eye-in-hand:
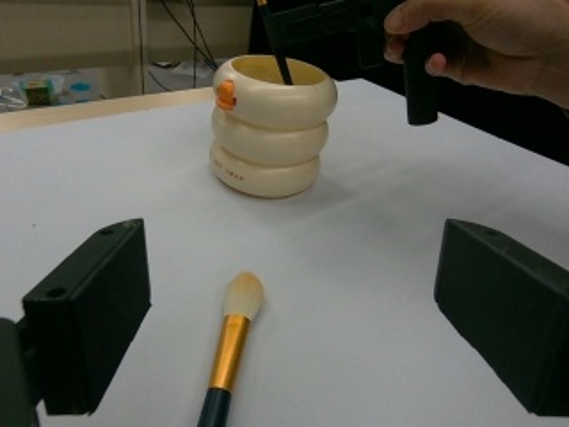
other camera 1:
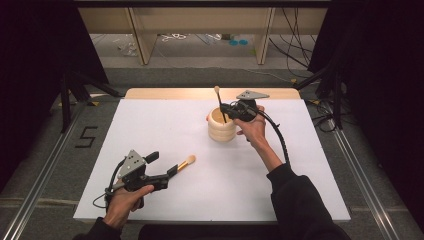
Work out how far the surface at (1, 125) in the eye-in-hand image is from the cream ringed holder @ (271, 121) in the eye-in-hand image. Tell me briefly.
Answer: I'd say 325 millimeters.
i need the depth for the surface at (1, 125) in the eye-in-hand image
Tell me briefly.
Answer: Maybe 406 millimeters.
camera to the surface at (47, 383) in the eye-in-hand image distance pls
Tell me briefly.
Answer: Depth: 66 millimeters.
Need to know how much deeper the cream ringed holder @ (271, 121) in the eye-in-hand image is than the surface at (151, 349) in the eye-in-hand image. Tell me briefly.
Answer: Just about 86 millimeters.
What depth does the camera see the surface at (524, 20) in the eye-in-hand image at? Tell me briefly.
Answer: About 254 millimeters.
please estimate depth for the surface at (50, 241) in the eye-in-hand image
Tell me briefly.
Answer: Looks like 258 millimeters.
